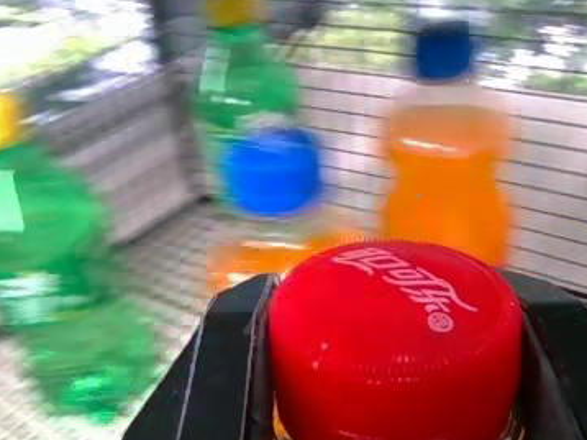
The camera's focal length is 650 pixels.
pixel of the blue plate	no blue plate in view
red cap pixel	(392, 339)
